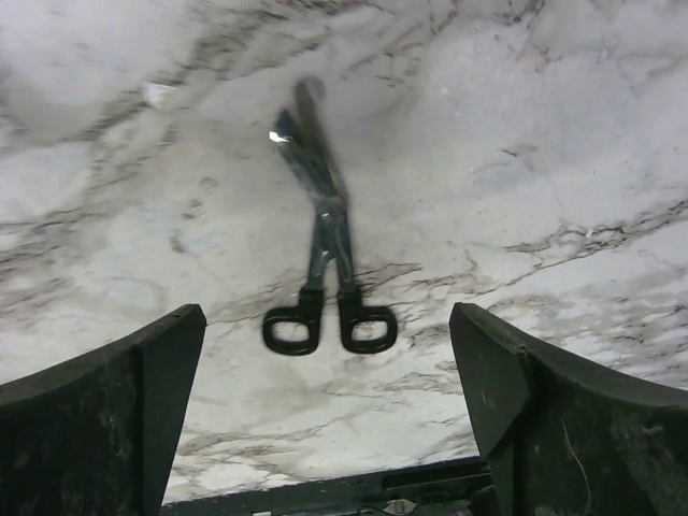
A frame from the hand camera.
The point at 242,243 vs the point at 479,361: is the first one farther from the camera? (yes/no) Yes
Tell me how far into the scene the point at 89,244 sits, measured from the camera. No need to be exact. 7in
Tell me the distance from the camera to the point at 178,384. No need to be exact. 5in
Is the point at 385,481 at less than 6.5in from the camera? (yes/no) No
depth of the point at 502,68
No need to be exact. 6in
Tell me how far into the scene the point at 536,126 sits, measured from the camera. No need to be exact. 6in
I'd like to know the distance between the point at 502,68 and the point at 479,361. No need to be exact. 4in
